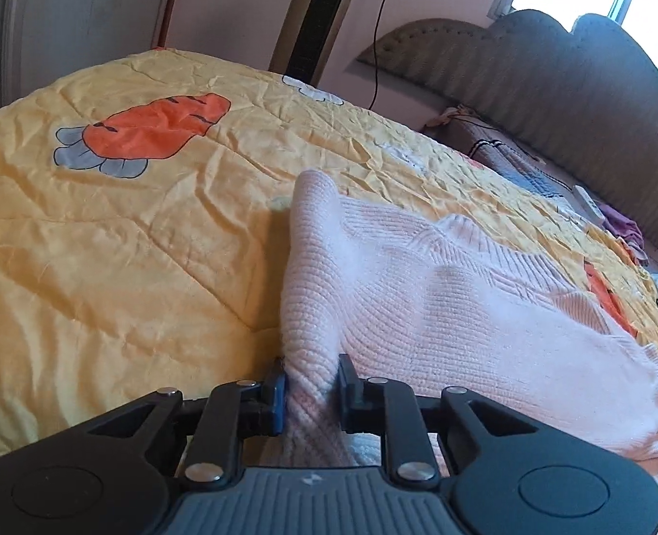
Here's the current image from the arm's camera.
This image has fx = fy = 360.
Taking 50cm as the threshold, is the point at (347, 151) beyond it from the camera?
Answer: No.
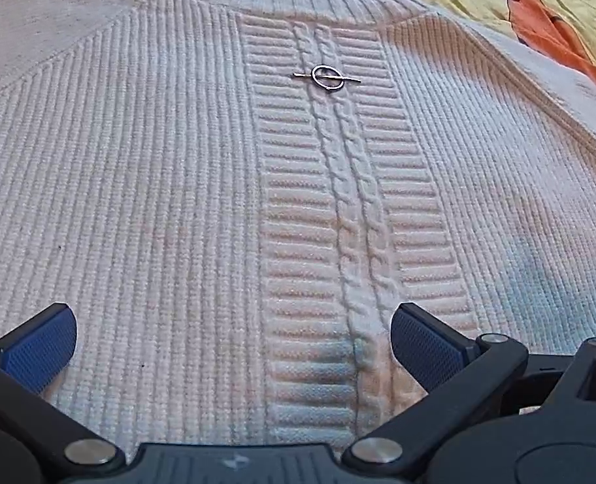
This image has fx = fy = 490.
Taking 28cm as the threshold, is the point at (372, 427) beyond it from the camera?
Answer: No.
